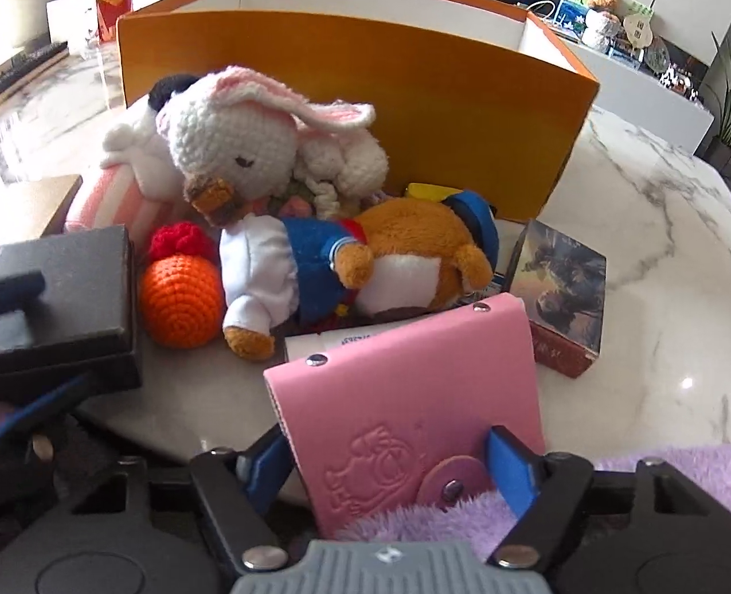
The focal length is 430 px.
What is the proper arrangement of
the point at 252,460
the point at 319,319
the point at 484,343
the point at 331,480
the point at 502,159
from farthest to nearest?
the point at 502,159 > the point at 319,319 > the point at 484,343 > the point at 331,480 > the point at 252,460

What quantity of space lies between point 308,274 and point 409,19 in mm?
350

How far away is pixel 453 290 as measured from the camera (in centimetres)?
17.5

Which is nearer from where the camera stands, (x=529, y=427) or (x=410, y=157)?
(x=529, y=427)

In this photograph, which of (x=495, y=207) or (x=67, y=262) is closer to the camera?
(x=67, y=262)

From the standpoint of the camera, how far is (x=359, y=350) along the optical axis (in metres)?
0.133

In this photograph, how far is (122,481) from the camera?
0.078 metres

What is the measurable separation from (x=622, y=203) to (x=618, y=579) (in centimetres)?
38.5

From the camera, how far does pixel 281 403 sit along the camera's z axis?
0.121m

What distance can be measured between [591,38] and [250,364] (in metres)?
1.886

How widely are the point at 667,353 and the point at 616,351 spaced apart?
4.9 centimetres

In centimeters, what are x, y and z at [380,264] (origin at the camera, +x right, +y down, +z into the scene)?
(0.6, -1.2, 16.4)

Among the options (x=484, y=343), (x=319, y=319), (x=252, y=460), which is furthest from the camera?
(x=319, y=319)

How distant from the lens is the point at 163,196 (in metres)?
0.195

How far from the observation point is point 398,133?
0.846 ft

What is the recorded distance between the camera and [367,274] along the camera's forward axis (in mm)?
157

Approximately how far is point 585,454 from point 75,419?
246 millimetres

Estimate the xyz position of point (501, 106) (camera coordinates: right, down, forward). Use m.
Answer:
(0.079, -0.116, 0.231)

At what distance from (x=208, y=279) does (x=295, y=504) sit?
3.94 inches

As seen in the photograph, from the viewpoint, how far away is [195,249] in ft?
0.588

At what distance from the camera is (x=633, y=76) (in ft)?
4.336

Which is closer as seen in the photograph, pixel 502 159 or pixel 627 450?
pixel 627 450

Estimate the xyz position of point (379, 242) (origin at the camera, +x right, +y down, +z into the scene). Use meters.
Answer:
(0.005, -0.022, 0.170)
